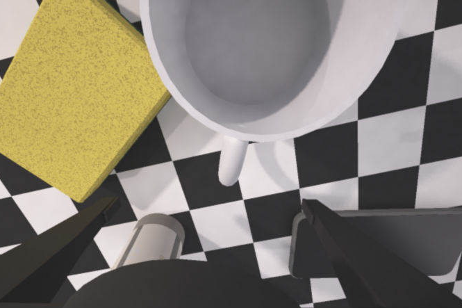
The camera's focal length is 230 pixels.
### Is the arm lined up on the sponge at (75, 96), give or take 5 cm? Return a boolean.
False

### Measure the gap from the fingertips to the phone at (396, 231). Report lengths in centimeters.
17.5 cm in a straight line.

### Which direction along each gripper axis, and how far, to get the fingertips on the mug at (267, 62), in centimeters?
Roughly 3.5 cm right, 7.2 cm up and 5.4 cm forward.

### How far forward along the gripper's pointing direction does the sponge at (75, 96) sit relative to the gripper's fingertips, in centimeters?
About 2.6 cm.

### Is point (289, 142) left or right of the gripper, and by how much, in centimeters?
Maybe 5.6 cm right.

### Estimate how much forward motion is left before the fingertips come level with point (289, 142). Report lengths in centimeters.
Close to 6.0 cm.

